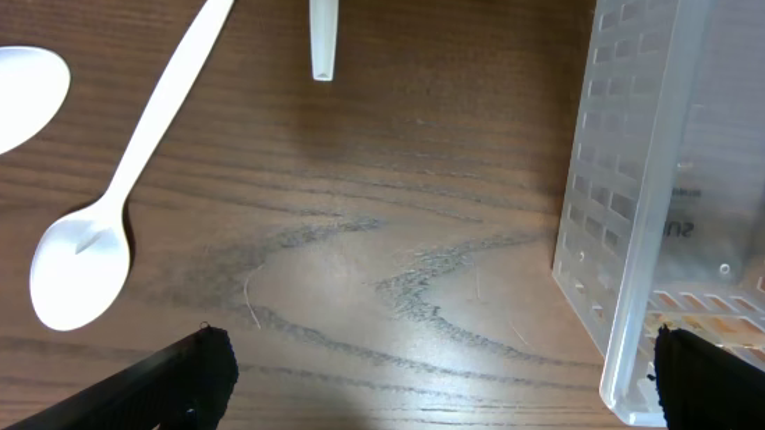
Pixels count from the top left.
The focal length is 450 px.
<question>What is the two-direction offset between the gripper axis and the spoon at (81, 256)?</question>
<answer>Left: 15.2 cm, down: 3.6 cm.</answer>
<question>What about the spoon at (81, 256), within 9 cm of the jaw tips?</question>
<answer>Nope.</answer>
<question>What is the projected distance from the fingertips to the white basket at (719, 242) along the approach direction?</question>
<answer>About 12.1 cm.</answer>
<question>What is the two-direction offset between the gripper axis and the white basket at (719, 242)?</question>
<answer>Right: 14.0 cm, down: 4.9 cm.</answer>
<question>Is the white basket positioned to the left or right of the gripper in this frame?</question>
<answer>Right.</answer>
